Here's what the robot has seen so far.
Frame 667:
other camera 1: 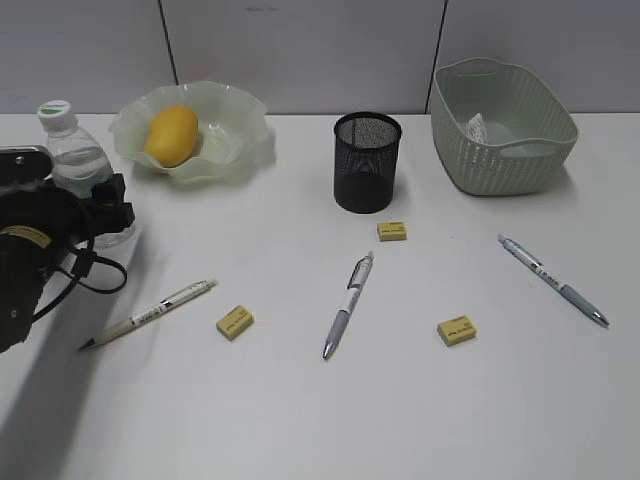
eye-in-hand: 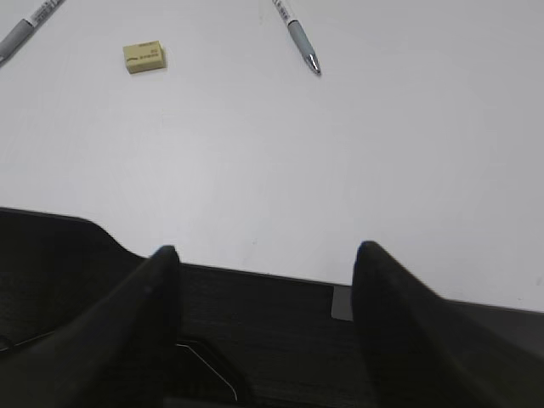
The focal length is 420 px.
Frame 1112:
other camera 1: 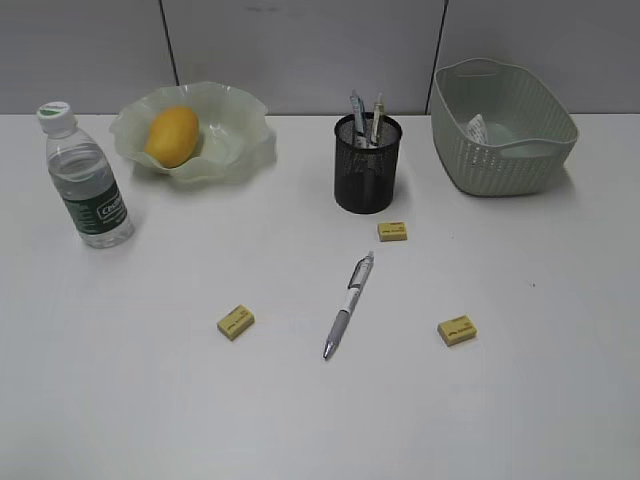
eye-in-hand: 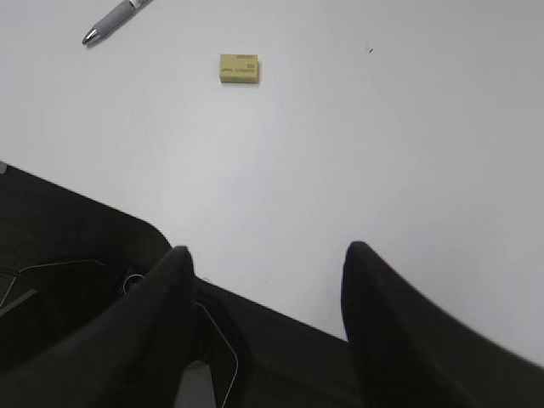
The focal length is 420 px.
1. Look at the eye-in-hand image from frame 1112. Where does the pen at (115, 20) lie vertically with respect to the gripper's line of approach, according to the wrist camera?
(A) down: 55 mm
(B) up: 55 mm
B
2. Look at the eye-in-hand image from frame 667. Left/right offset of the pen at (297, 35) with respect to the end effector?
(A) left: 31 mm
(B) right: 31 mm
B
